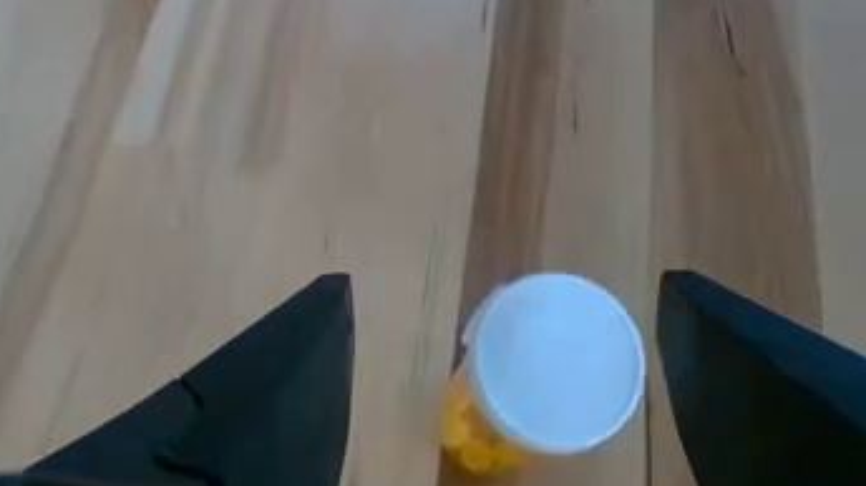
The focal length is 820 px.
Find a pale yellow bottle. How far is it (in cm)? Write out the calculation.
Location: (545, 389)
Endpoints: (542, 275), (542, 457)
Size in the image = 457 - 275 = 182 px
Physical size ≈ 2.6 cm
Depth = focal length * physical size / size in the image = 820 * 2.6 / 182 = 11.7 cm
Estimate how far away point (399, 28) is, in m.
0.22
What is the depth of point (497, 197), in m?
0.20
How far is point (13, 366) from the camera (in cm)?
16.7
